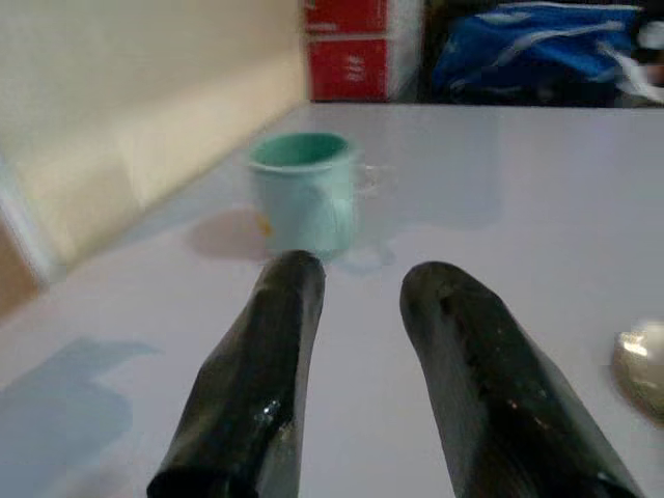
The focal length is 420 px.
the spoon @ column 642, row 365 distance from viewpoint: 21.8 cm
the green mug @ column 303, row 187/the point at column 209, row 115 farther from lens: the point at column 209, row 115
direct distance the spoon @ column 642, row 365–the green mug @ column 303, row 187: 21.7 cm
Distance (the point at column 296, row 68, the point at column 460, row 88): 29.7 cm
